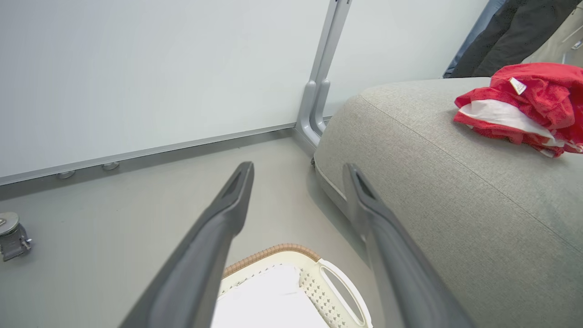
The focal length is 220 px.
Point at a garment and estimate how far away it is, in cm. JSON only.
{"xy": [527, 110], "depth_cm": 32.4}
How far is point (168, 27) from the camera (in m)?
0.42
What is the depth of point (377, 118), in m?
0.44
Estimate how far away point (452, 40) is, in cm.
107.0
